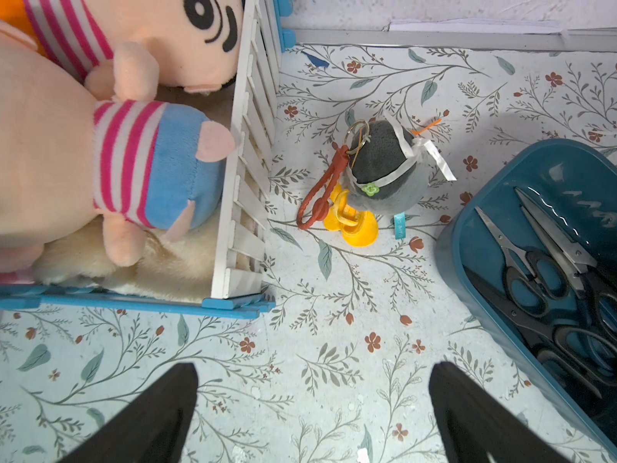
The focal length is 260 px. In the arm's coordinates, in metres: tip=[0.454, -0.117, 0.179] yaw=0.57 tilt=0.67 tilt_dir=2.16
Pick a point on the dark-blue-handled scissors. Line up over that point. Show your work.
Dark-blue-handled scissors: pixel (532, 256)
Going straight down, the gripper lands at: (323, 318)
Offset right in the image ≈ 0.209 m
Offset up in the image ≈ 0.056 m
Image right, in the arm's axes = (cos(yaw), sin(yaw)) = (cos(0.57), sin(0.57)) = (0.842, 0.540)
Image up, in the arm's axes = (-sin(yaw), cos(yaw)) = (-0.540, 0.842)
Move = offset right × image right + offset up × image up = 0.209 × (0.842, 0.540) + 0.056 × (-0.540, 0.842) = (0.146, 0.160) m
Goal = tip + move = (0.454, -0.117) + (0.146, 0.160) = (0.600, 0.043) m
Length of the move = √(0.146² + 0.160²) = 0.217 m
Lined up before the move (within 0.02 m)? 0.217 ≥ 0.02, so no
